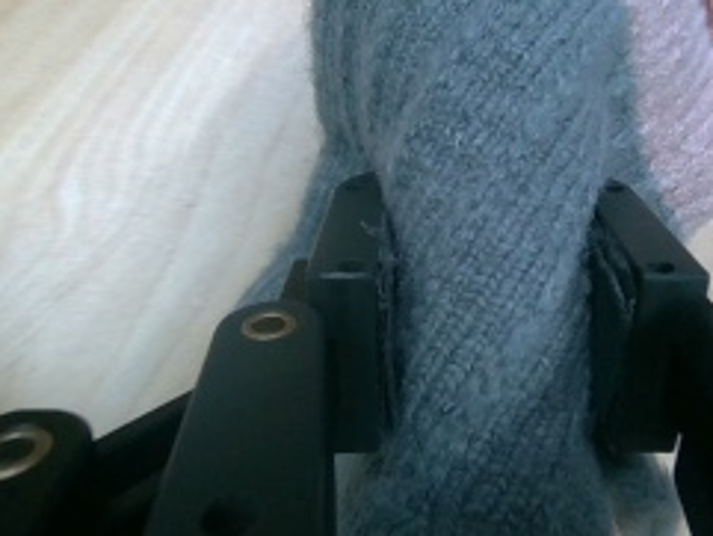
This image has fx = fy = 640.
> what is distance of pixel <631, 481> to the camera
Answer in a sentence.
Pixel <631, 481> appears at a camera distance of 3.2 inches.
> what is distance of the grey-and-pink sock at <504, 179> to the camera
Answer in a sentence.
Seen from the camera, the grey-and-pink sock at <504, 179> lies at a depth of 3.1 inches.
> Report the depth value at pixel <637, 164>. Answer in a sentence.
Measured from the camera, pixel <637, 164> is 3.8 inches away.
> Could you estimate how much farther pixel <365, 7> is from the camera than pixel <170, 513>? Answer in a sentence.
Along the depth axis, pixel <365, 7> lies beyond pixel <170, 513> by 1.5 inches.
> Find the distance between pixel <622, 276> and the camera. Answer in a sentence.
Seen from the camera, pixel <622, 276> lies at a depth of 2.9 inches.
